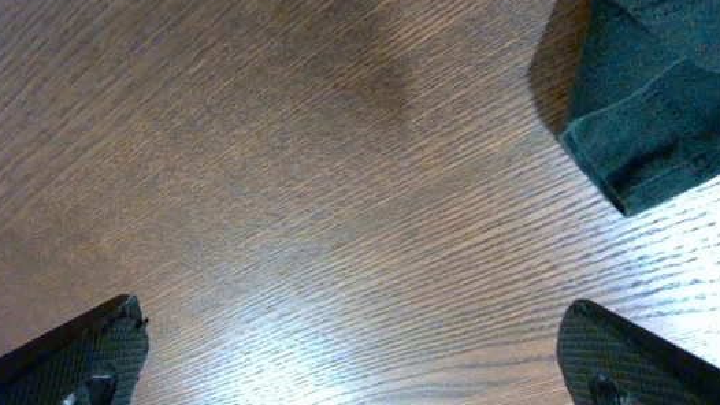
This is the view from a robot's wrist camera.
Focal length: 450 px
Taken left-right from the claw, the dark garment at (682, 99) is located 3.6 inches to the right.
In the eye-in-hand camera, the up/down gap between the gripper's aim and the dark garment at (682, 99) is 1.4 inches up.
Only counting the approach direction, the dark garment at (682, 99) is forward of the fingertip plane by 1.8 inches.
